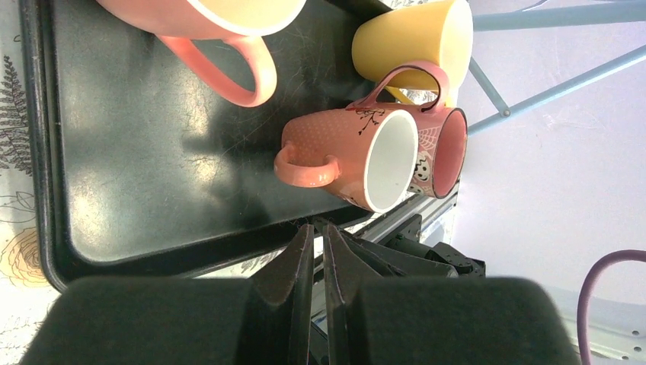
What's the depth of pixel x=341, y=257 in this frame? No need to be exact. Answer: 0.10 metres
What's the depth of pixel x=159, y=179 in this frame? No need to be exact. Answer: 0.22 metres
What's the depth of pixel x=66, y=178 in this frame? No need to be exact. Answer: 0.18 metres
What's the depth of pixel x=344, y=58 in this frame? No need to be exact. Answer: 0.34 metres
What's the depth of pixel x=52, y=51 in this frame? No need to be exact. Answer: 0.16 metres
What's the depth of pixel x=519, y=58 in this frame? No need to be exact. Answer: 0.60 metres
